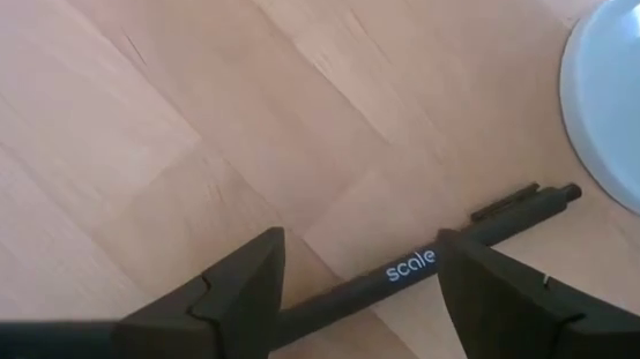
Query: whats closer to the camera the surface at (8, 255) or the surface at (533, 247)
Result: The surface at (8, 255), by the look of it.
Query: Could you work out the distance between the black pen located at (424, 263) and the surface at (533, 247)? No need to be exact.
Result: Approximately 0.05 meters.
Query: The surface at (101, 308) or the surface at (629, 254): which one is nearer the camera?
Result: The nearer one is the surface at (101, 308).
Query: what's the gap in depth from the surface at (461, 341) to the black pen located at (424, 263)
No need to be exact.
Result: by 0.03 meters
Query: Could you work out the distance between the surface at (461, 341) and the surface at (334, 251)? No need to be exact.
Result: Best guess: 0.05 meters.
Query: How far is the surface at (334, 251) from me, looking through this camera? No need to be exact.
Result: I'd say 0.13 meters.
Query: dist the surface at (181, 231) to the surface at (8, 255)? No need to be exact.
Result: approx 0.05 meters
